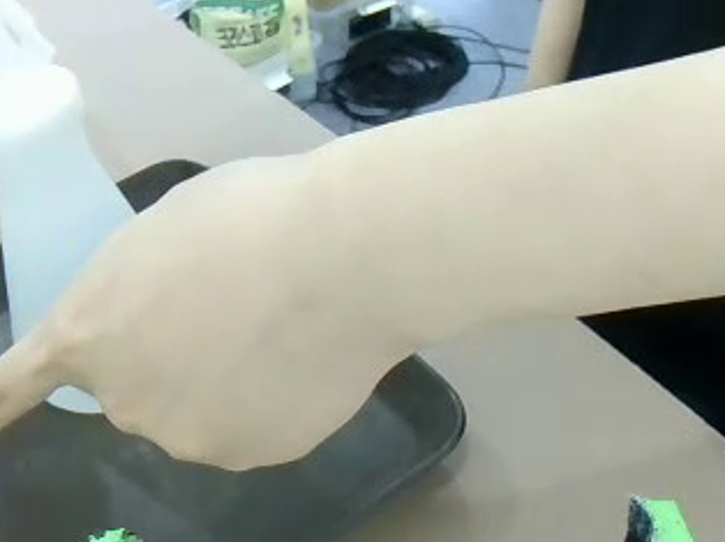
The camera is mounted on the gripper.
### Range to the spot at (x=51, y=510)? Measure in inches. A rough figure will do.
~15 in

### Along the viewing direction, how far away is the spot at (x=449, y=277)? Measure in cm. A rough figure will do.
~22 cm

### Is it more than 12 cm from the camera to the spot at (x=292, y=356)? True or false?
true

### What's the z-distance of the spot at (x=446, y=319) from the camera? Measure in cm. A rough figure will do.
~23 cm

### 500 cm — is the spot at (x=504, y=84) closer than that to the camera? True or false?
true

